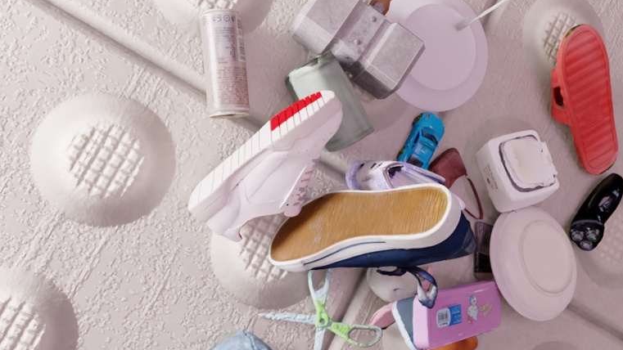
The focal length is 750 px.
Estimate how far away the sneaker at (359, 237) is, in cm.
95.3
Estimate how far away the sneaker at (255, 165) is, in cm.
95.2
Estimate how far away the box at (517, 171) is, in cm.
112.4
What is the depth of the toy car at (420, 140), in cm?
110.0
